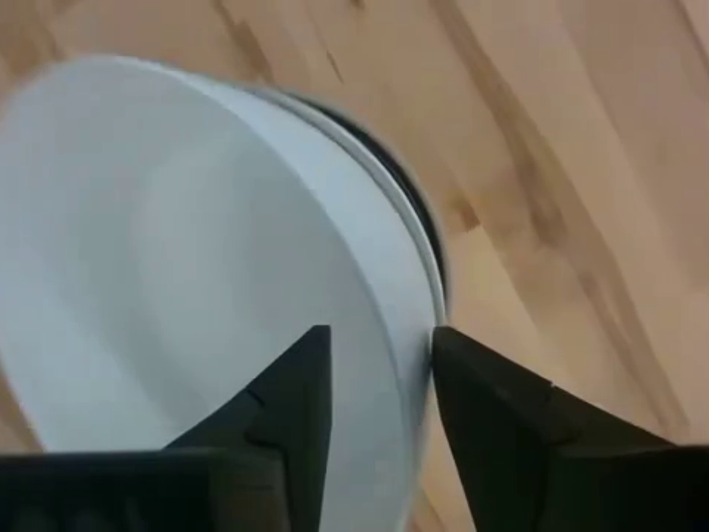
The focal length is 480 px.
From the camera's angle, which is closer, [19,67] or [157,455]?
[157,455]

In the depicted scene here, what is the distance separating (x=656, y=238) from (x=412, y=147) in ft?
0.49

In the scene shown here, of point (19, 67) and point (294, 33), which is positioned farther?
point (19, 67)

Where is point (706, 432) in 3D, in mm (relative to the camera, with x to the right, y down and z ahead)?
(220, 104, 300)

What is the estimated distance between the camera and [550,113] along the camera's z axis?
27.0 centimetres

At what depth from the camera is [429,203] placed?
289 mm

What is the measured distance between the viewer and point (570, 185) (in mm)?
278

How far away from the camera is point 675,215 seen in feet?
0.90

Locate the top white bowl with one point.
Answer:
(173,253)

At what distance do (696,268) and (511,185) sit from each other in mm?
118

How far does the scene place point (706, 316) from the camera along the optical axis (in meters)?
0.28

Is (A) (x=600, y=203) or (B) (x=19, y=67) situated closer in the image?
(A) (x=600, y=203)

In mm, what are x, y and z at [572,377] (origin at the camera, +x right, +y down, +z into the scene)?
(137, 70, 302)

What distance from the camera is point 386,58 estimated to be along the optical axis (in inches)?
10.79

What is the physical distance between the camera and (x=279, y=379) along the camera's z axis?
0.250 feet

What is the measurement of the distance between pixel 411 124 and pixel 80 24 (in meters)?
0.21

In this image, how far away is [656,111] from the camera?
264 mm

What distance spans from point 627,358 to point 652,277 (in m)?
0.05
